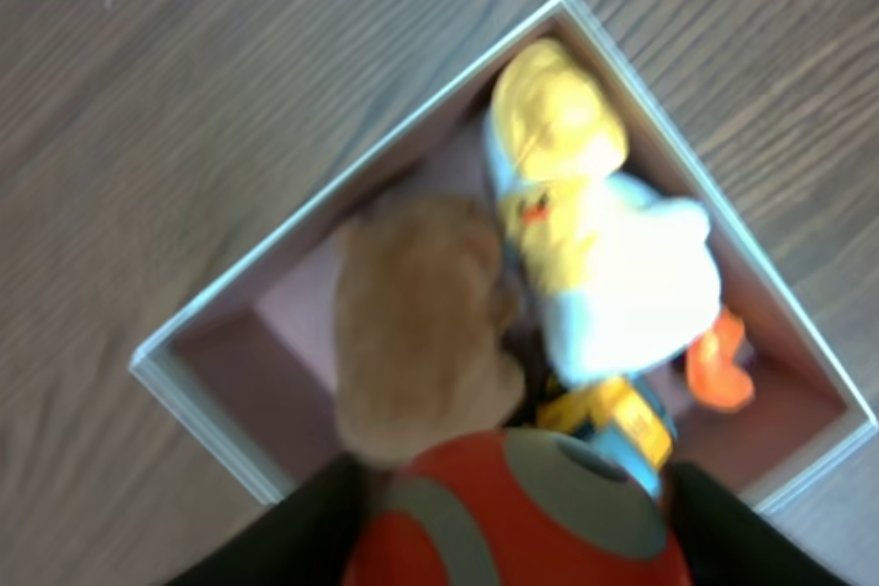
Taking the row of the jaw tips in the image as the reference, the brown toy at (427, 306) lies above it.
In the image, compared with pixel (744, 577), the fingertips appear higher.
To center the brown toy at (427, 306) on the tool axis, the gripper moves 3.5 cm left and 2.3 cm down.
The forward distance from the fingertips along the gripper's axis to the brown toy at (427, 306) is 10.9 cm.
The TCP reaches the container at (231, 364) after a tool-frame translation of 12.5 cm left, 6.0 cm down and 12.4 cm forward.
